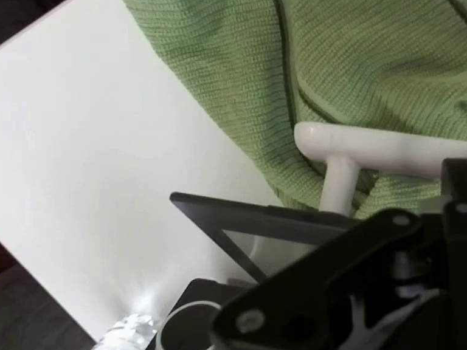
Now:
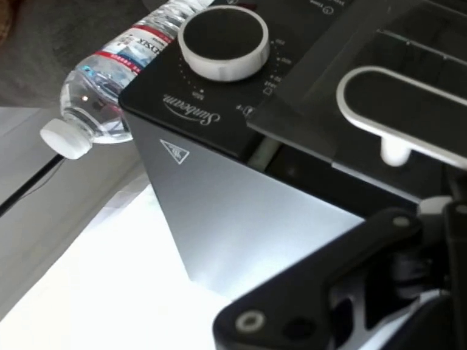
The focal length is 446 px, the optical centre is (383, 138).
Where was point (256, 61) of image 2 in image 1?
out of view
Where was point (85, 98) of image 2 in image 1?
out of view
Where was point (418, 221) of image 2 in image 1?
on the gripper
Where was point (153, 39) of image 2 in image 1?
out of view
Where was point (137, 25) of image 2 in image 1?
out of view
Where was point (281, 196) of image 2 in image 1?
out of view
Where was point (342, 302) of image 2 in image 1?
on the gripper
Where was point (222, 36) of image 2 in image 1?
out of view
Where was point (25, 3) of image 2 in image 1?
out of view
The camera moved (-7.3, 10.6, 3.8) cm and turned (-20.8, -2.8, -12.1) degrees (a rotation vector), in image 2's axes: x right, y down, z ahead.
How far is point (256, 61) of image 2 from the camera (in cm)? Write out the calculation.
Same point in image 1: out of view, so can't triangulate
Depth by eye ~ 22.3 cm
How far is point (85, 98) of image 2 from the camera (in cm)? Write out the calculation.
Same point in image 1: out of view, so can't triangulate
Depth by eye ~ 30.0 cm
